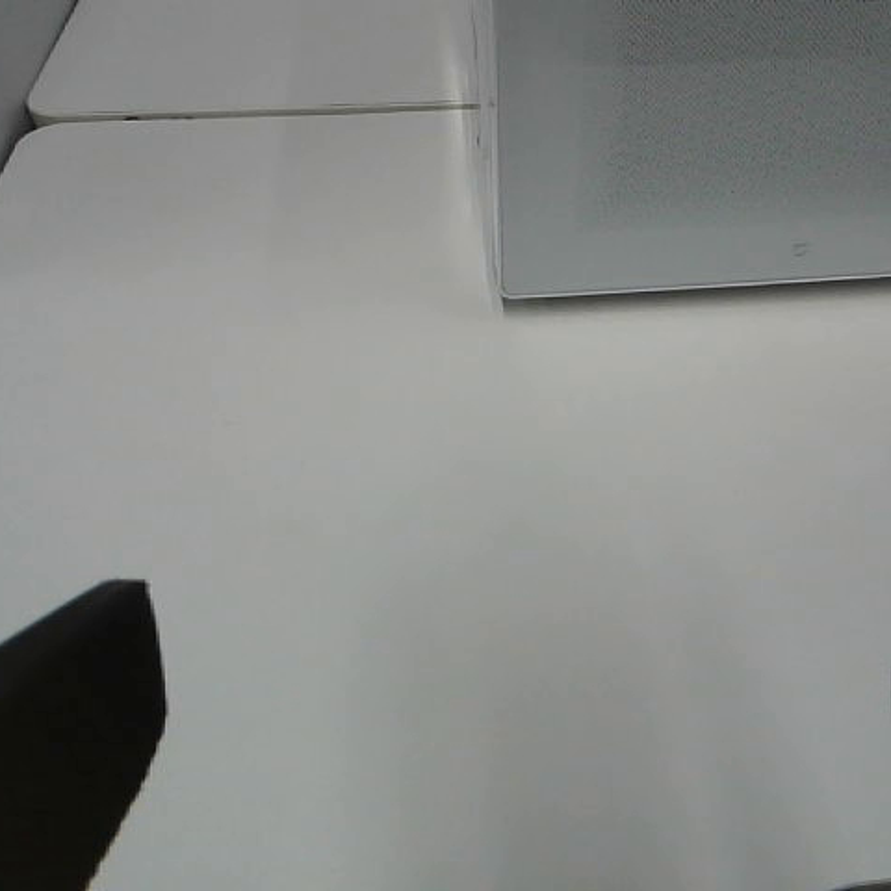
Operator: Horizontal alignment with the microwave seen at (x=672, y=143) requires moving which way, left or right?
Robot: right
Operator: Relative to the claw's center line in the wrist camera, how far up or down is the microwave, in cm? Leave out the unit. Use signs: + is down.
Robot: -3.4
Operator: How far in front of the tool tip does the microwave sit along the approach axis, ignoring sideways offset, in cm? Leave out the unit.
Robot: 34.3
